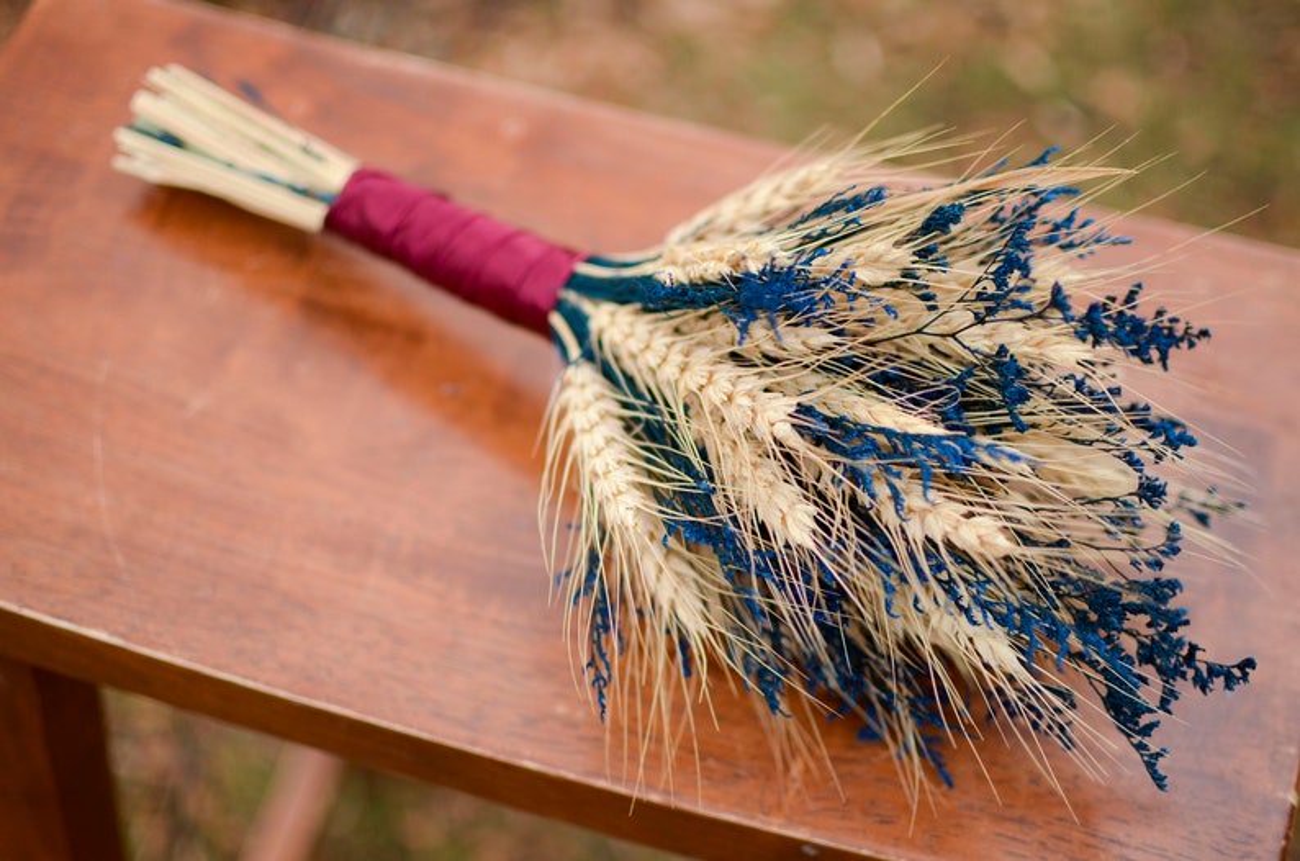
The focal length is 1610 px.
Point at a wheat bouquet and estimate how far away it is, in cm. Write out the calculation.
Location: (821, 436)
Edges: (133, 108), (1246, 665)
Apparent size = √((1246 - 133)² + (665 - 108)²) = 1245 px
Real size ≈ 32.9 cm
Distance = focal length × real size / apparent size = 1610 × 32.9 / 1245 = 42.5 cm
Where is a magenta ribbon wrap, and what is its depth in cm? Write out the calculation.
Location: (454, 247)
Edges: (339, 195), (559, 293)
Apparent size = √((559 - 339)² + (293 - 195)²) = 241 px
Real size ≈ 7.5 cm
Distance = focal length × real size / apparent size = 1610 × 7.5 / 241 = 50.1 cm
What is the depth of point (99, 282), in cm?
51.5
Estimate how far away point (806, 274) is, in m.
0.413
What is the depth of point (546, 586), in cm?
47.4
